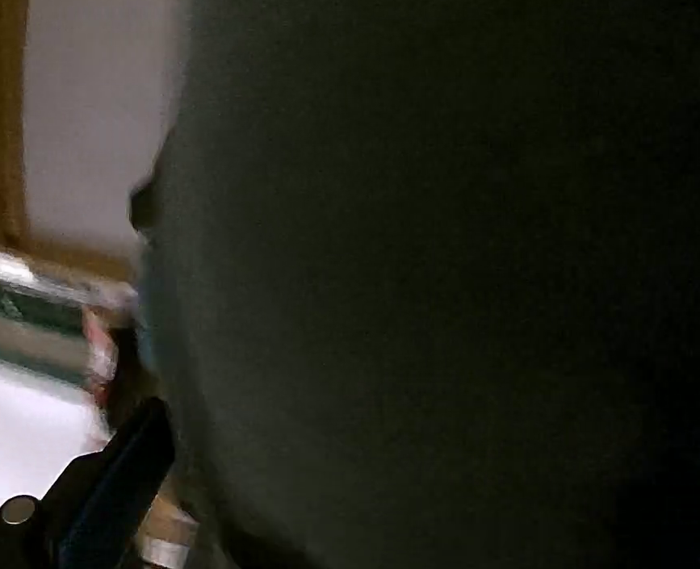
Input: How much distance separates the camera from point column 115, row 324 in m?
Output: 1.68
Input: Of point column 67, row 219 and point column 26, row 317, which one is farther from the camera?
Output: point column 26, row 317
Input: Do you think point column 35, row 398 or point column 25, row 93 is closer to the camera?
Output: point column 25, row 93
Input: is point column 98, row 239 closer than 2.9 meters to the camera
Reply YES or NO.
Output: YES.
